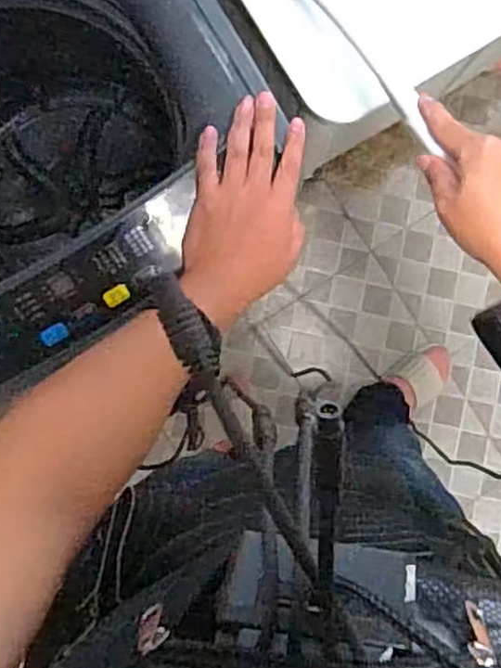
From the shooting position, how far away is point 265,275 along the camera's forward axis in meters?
0.662

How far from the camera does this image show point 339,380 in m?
1.621

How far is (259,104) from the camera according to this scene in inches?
26.13

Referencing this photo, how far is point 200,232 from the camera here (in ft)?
2.157

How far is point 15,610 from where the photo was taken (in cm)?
37.0

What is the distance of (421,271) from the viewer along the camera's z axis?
162.9 centimetres

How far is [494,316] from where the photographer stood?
1.644 feet

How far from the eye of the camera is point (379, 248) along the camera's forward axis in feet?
5.357

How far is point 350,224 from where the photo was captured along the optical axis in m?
1.626

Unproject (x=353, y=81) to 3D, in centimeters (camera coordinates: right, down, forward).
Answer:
(12.1, -29.5, 79.1)
